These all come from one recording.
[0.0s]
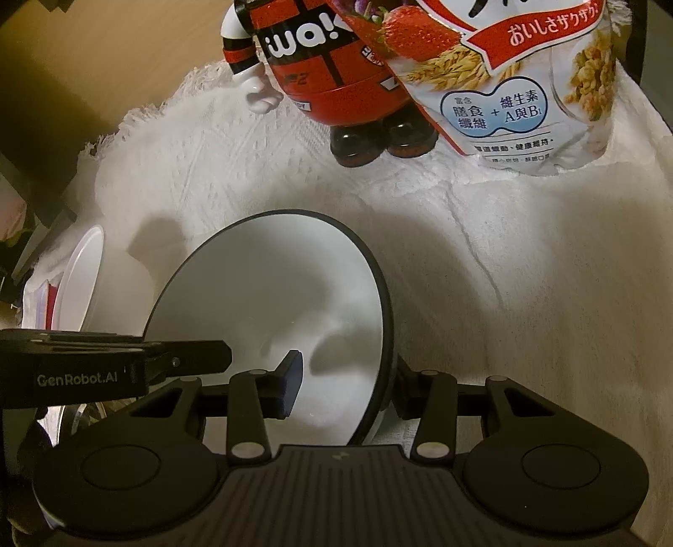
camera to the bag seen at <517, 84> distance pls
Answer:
116mm
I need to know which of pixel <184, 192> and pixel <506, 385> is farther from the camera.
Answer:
pixel <184, 192>
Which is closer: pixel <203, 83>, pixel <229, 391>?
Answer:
pixel <229, 391>
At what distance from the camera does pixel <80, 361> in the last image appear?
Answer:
84mm
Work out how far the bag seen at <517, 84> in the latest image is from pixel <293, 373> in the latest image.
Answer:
171mm
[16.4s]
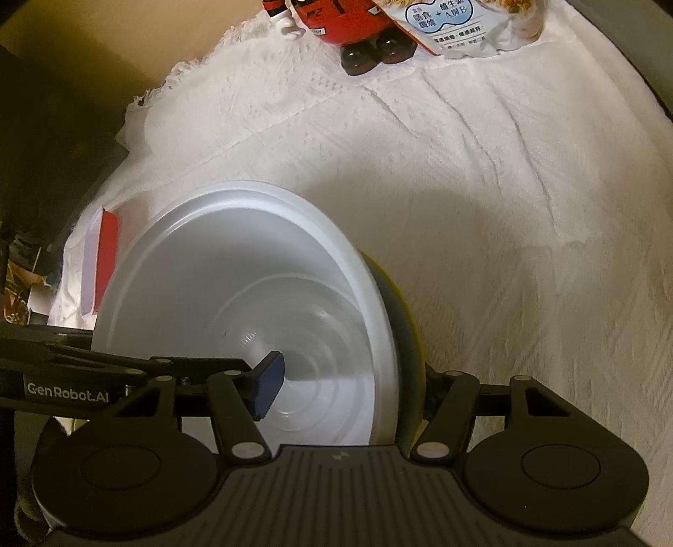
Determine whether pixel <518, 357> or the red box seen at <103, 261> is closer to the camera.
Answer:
pixel <518, 357>
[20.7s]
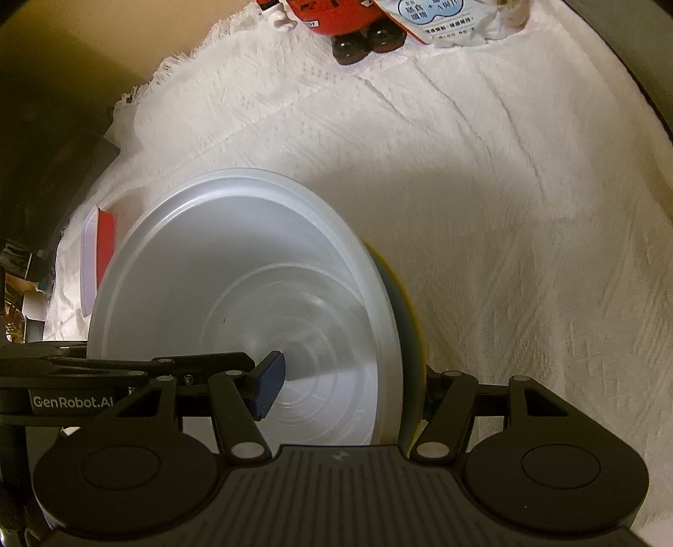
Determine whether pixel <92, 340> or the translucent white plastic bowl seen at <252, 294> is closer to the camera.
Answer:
pixel <92, 340>
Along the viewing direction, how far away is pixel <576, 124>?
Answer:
163mm
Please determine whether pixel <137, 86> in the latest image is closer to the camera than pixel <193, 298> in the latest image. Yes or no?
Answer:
no
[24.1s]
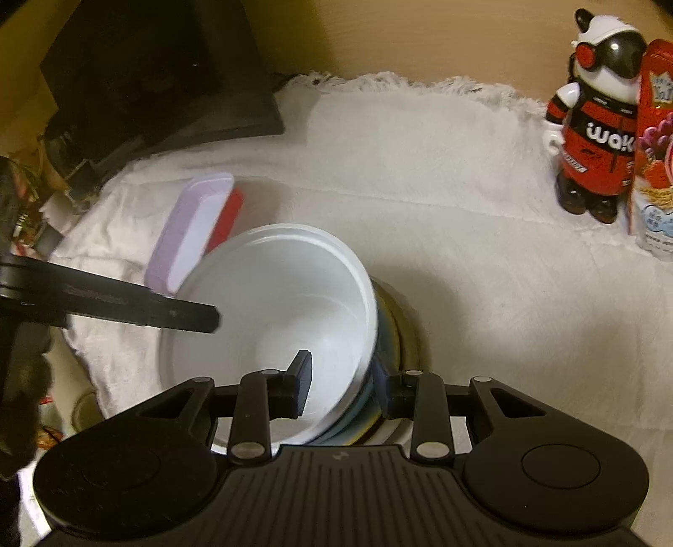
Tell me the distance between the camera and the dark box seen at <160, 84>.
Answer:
370mm
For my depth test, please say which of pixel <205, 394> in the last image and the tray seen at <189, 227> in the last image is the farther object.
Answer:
the tray seen at <189, 227> in the last image
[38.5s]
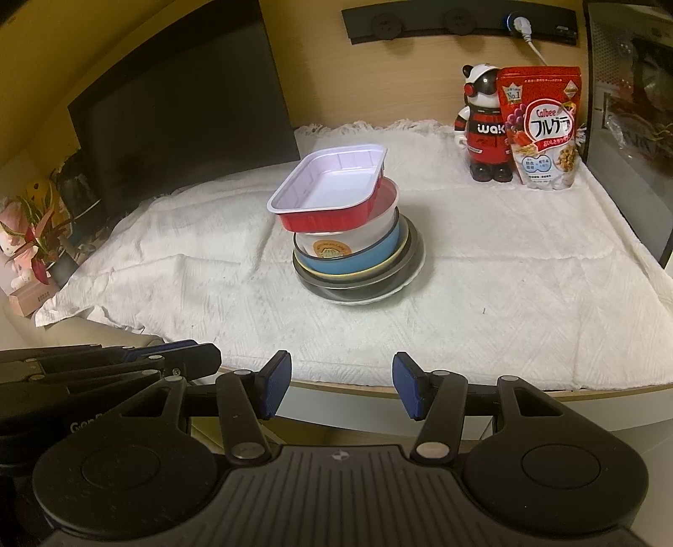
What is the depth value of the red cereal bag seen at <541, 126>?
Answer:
451mm
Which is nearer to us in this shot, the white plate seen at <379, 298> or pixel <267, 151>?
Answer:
the white plate seen at <379, 298>
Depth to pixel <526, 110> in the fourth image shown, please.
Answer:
316mm
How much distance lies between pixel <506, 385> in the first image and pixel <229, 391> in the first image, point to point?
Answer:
79mm
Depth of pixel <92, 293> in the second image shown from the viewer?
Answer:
418mm
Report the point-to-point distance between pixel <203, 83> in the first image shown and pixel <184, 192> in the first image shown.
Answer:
123mm
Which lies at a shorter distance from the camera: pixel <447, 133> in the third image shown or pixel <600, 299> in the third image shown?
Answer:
pixel <600, 299> in the third image shown
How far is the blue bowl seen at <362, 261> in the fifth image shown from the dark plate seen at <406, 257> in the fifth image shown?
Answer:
59mm
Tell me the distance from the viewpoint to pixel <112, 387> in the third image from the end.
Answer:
90mm
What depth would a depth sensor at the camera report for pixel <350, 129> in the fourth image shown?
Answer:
394mm
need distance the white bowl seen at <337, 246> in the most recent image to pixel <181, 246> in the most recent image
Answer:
380mm
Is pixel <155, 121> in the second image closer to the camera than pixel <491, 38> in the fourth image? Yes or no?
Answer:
no
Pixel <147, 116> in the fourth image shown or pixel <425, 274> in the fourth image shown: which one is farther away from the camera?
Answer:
pixel <147, 116> in the fourth image shown
